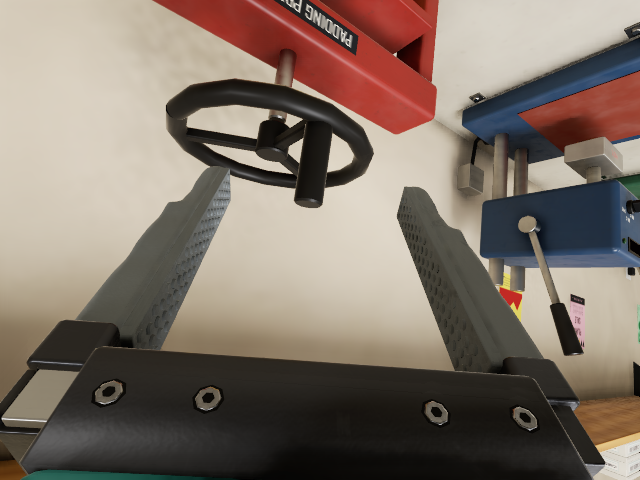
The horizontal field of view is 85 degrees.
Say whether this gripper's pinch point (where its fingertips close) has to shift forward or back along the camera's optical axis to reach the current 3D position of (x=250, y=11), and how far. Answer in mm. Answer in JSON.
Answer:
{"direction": "forward", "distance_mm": 145}

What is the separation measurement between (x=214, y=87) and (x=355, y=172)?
6.16 inches

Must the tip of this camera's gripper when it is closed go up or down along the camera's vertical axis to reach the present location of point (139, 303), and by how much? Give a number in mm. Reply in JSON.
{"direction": "down", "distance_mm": 38}

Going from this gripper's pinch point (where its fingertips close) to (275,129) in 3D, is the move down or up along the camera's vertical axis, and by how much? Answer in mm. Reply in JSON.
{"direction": "up", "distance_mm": 81}

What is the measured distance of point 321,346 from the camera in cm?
66.4

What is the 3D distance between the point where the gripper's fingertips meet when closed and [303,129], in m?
0.137

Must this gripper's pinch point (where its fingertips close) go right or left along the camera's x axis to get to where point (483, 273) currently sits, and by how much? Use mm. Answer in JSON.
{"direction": "right", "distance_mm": 53}

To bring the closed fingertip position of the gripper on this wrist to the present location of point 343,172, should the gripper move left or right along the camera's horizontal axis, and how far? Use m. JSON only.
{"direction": "right", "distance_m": 0.027}

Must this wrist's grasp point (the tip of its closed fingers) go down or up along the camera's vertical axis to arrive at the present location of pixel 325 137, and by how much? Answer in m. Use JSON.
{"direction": "up", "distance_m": 0.055}

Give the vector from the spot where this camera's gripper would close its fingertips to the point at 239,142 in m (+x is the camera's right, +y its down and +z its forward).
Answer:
(-0.075, -0.071, 0.166)

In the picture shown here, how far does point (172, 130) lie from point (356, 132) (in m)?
0.165

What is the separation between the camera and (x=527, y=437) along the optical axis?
0.182ft

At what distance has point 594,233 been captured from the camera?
0.635 m

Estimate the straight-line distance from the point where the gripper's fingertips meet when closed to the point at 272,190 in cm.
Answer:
47.2

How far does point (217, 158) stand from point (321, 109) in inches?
6.81

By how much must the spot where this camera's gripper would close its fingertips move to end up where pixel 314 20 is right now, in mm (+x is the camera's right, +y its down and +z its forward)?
(-4, -190, 171)

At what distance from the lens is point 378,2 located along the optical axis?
0.400 metres

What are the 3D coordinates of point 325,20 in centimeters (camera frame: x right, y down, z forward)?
(0.5, -21.8, 34.6)

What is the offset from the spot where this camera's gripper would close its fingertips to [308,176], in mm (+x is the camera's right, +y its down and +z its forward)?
(-7, -24, 87)

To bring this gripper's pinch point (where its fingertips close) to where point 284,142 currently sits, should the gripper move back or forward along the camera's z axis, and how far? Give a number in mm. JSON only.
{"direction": "forward", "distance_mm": 147}
